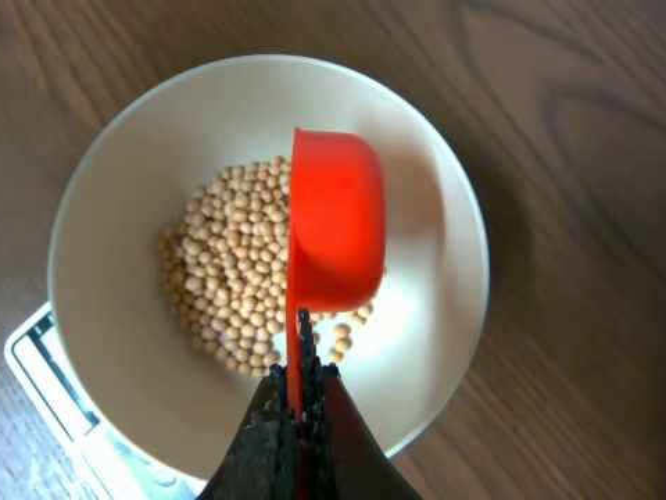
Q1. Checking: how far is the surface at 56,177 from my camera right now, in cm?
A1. Roughly 27.1cm.

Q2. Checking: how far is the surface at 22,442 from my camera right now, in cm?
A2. Roughly 24.6cm.

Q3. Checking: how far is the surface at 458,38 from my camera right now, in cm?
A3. Roughly 30.1cm.

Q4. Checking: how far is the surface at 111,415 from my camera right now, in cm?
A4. Roughly 15.8cm.

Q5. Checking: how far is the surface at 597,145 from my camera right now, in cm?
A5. Roughly 29.4cm.

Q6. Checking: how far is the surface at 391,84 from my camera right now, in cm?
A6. Roughly 29.3cm.

